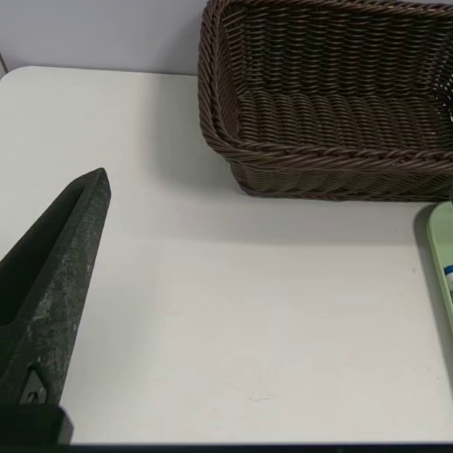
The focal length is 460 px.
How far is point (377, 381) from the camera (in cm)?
33.3
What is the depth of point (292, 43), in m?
0.456
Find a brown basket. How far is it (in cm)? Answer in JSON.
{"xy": [368, 94], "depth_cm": 50.0}
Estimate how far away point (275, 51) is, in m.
0.463
